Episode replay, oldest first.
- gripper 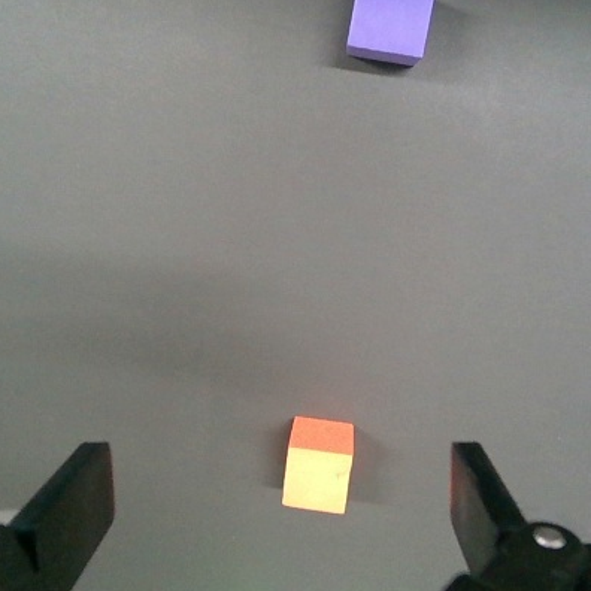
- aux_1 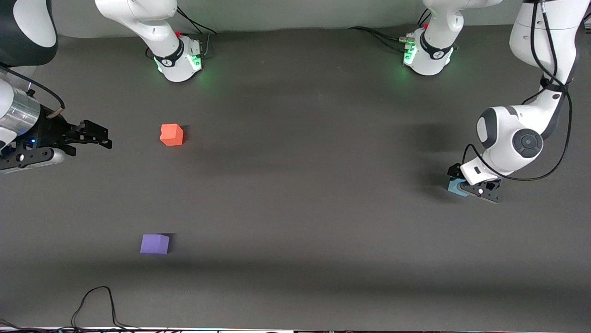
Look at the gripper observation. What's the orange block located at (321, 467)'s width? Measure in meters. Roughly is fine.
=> 0.06m
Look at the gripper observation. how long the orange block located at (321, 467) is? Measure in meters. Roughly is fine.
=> 0.09m
